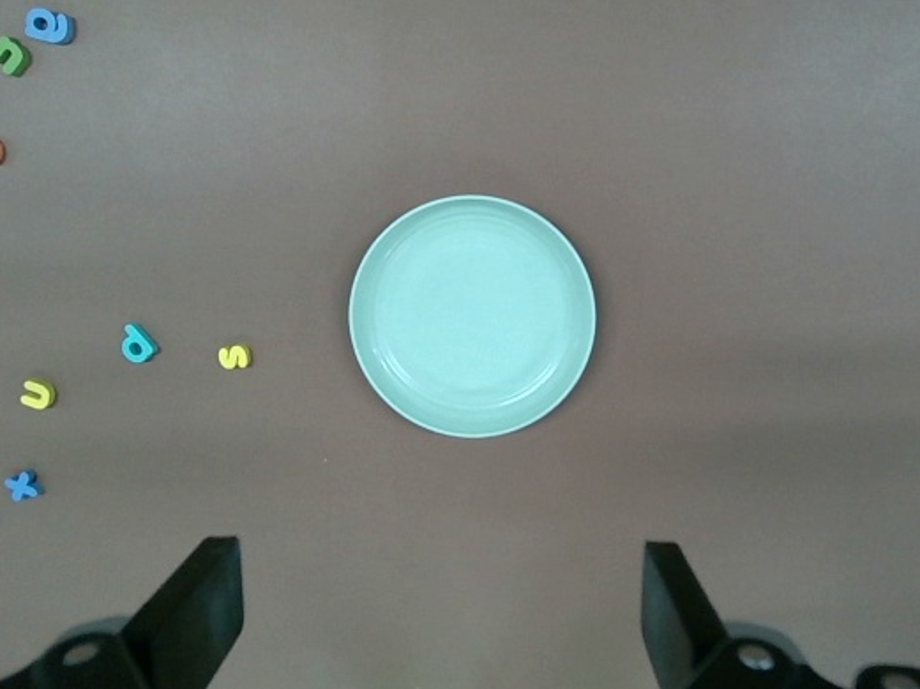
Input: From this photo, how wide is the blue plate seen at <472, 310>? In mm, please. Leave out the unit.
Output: 198
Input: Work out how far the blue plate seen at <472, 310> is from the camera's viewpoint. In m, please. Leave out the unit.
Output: 0.567
